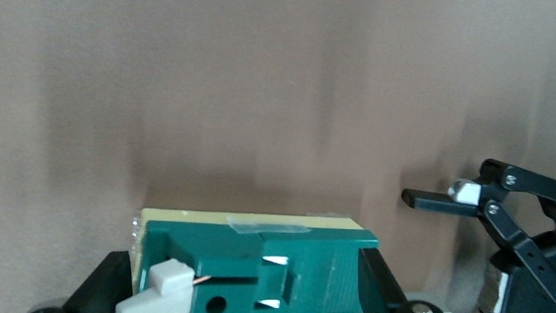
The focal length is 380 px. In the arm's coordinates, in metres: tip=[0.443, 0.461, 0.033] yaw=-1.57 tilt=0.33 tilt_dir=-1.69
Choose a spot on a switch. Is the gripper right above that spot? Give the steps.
Switch: pixel (269, 273)
Where the gripper would land: (246, 255)
Offset right in the image ~ 0.012 m
Offset up in the image ~ -0.013 m
Image right, in the arm's axes = (cos(yaw), sin(yaw)) = (cos(-1.57), sin(-1.57)) = (0.001, -1.000)
Image up, in the arm's axes = (-sin(yaw), cos(yaw)) = (1.000, 0.001)
Move = offset right * image right + offset up * image up = 0.012 * (0.001, -1.000) + (-0.013) * (1.000, 0.001) = (-0.013, -0.012) m
Target = tip + move = (0.443, 0.461) + (-0.013, -0.012) = (0.430, 0.449) m
Distance to move = sqrt((-0.013)**2 + (-0.012)**2) = 0.018 m
Lined up (within 0.02 m)? 0.018 < 0.02, so yes
